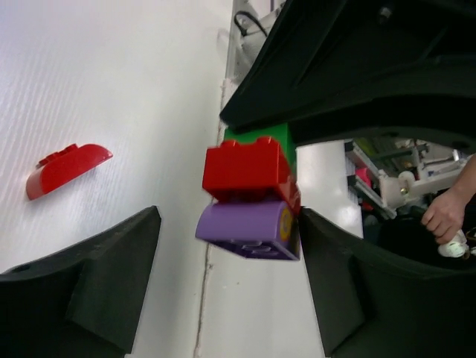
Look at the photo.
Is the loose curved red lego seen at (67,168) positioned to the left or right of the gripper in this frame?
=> left
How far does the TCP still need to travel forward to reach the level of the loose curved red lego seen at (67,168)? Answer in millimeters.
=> 68
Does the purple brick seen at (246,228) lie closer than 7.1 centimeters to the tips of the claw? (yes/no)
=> Yes.
